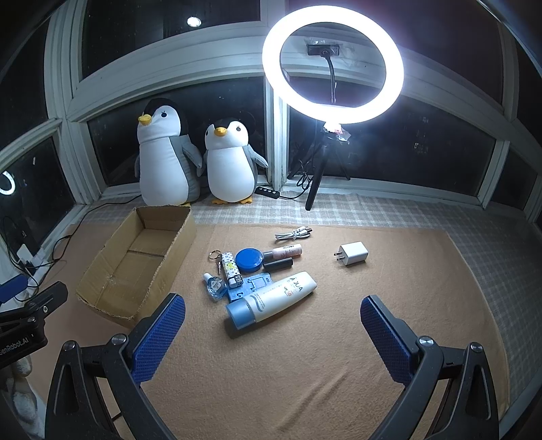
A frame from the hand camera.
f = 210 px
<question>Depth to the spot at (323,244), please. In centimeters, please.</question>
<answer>Around 41.5 cm.</answer>
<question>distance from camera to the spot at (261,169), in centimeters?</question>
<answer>It's 60.0 cm away.</answer>
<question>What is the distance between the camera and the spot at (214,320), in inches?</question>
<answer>The camera is 11.6 in from the spot at (214,320).</answer>
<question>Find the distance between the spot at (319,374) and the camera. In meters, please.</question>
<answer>Depth: 0.231 m.</answer>
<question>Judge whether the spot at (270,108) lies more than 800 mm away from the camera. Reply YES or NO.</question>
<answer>NO.</answer>
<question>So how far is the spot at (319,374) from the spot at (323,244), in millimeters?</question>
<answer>Straight line: 253 mm.</answer>
